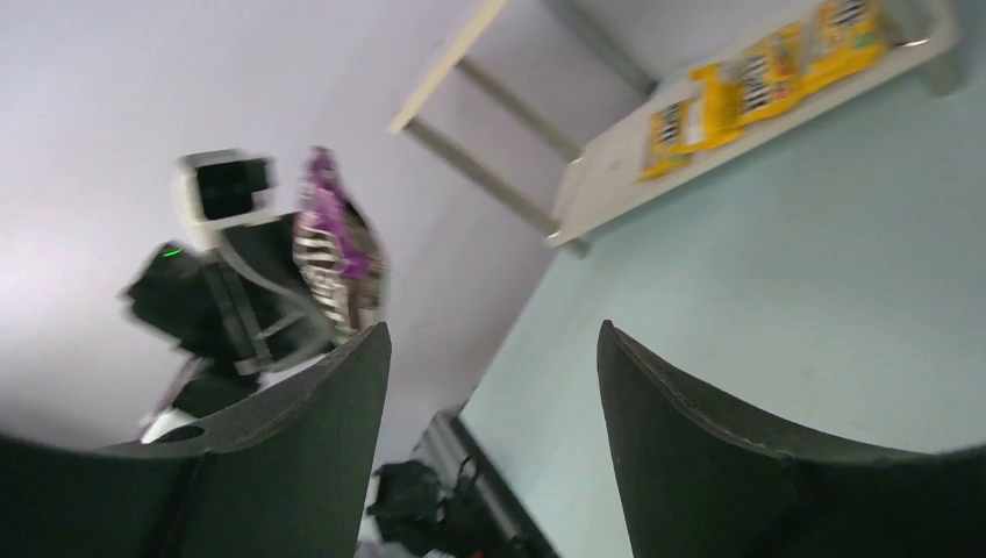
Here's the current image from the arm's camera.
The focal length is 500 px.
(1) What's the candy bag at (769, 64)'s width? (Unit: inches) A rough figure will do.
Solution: 2 inches
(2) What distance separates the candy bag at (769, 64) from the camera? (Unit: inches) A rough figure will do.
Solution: 20 inches
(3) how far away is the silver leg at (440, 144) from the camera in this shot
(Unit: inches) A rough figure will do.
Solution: 26 inches
